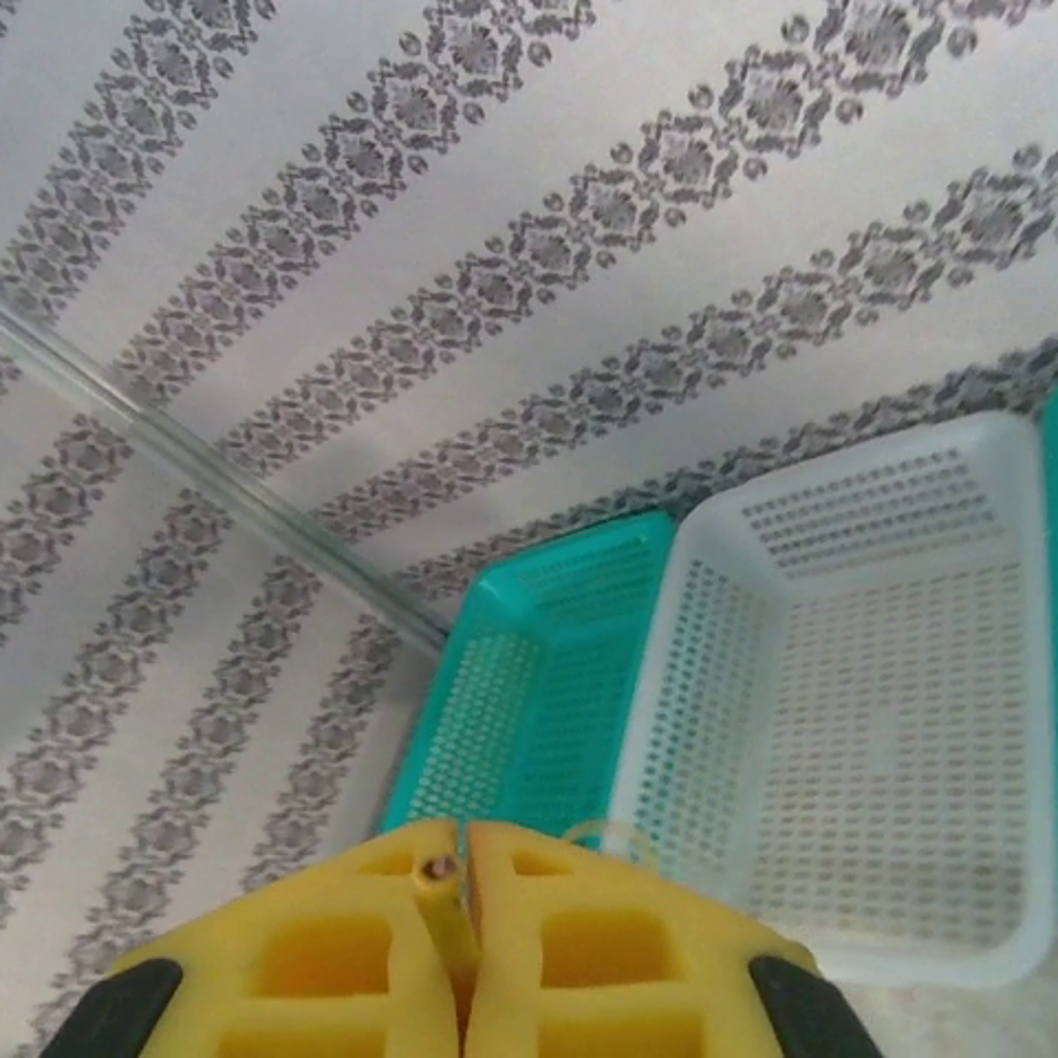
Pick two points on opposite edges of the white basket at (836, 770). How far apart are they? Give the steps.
Real size ≈ 26.0 cm
Edge pixels: (634, 712), (1048, 698)
Size in the image = √((1048 - 634)² + (712 - 698)²) = 414 px
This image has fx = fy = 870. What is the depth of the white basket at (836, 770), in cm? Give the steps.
Distance from the camera = focal length × real size / size in the image = 870 × 26.0 / 414 = 54.6 cm
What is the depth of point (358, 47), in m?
0.546
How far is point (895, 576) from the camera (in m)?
0.645
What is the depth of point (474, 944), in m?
0.066
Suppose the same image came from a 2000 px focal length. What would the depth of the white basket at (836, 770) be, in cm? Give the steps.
Distance from the camera = focal length × real size / size in the image = 2000 × 26.0 / 414 = 125.6 cm
